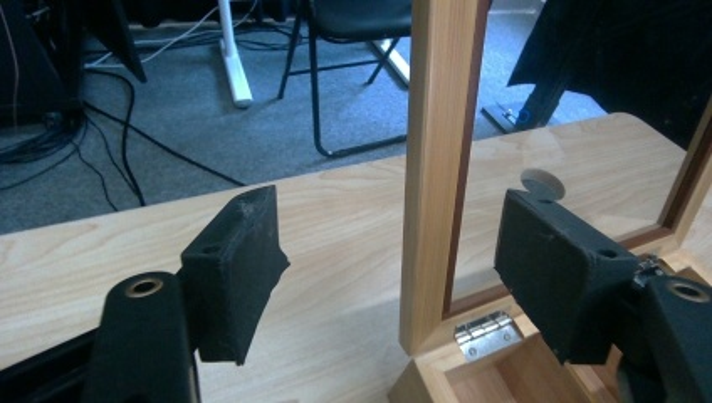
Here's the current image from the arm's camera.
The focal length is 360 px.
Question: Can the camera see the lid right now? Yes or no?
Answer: Yes.

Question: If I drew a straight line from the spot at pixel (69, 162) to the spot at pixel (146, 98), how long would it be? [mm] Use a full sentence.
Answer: The segment joining the spot at pixel (69, 162) and the spot at pixel (146, 98) has a length of 373 mm.

